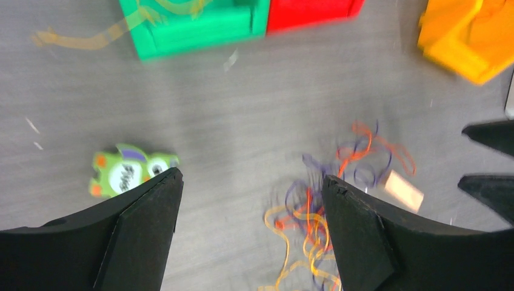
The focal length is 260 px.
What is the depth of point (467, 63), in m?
0.356
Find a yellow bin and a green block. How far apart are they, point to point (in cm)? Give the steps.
Yellow bin: pixel (466, 36), depth ≈ 40.4 cm
Green block: pixel (231, 21), depth ≈ 23.3 cm
Offset in the image plane ≈ 35.5 cm
Depth offset = 40.4 - 23.3 = 17.1 cm
Total distance = sqrt(offset in the image plane^2 + depth offset^2) = sqrt(35.5^2 + 17.1^2) = 39.4 cm
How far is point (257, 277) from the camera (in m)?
0.298
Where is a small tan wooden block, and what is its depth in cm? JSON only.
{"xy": [399, 187], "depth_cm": 35.2}
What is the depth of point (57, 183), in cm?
22.6
